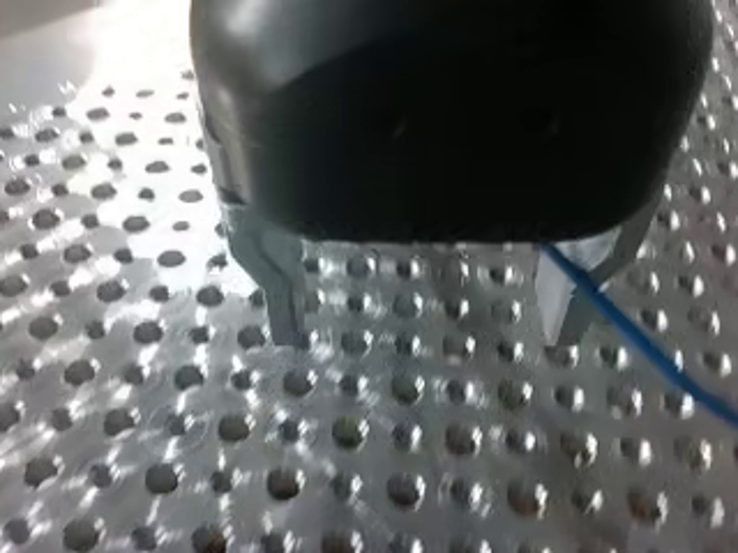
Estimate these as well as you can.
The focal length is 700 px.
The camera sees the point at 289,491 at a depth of 16.4 cm.
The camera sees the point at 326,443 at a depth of 17.3 cm.
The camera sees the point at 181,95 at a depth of 27.3 cm.
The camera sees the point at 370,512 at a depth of 16.1 cm.
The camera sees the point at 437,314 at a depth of 20.1 cm.
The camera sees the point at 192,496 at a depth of 16.2 cm.
